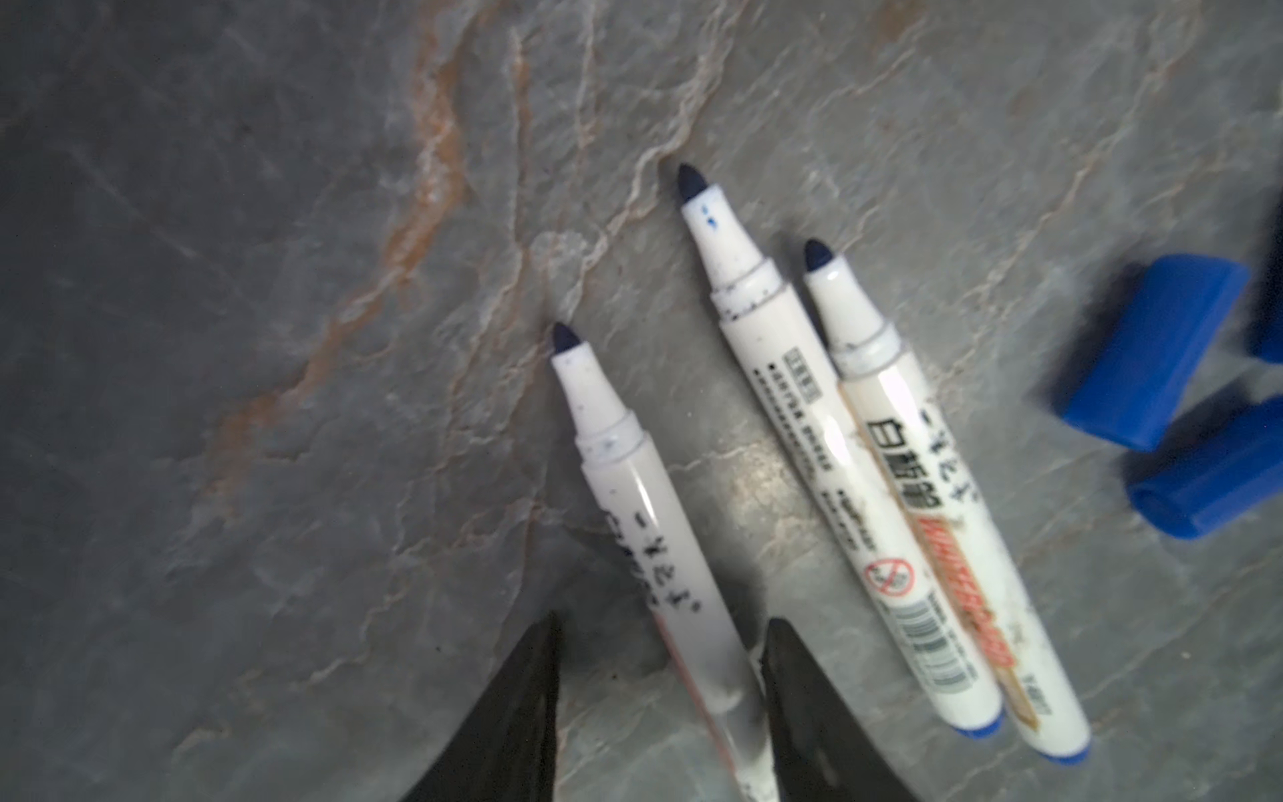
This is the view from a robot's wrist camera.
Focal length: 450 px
The white pen near (768, 329) — real length? No need to be exact.
~13 cm
I'd like the distance from the camera to the blue cap near (1124, 402). No need to be exact.
~9 cm
If I'm looking through this camera, how far away is the white pen near (768, 329)? No need to be exact.
~8 cm
Estimate the distance between the camera and the black-tipped pen near (692, 185). No need to be exact.
~7 cm
